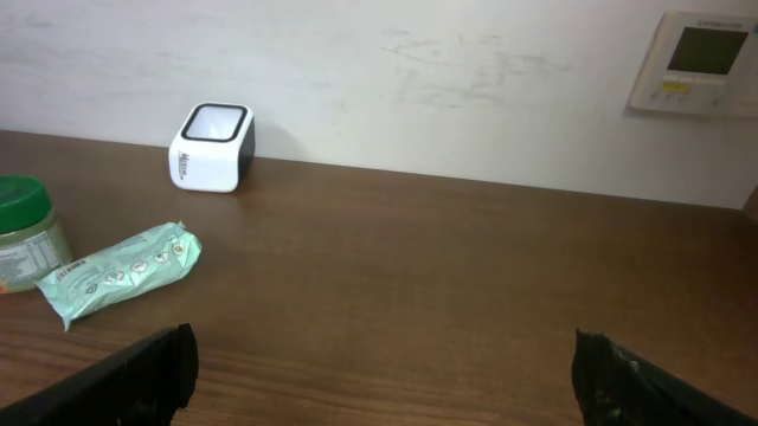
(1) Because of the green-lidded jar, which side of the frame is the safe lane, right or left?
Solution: right
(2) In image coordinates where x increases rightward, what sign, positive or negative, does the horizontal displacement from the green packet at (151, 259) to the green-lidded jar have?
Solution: negative
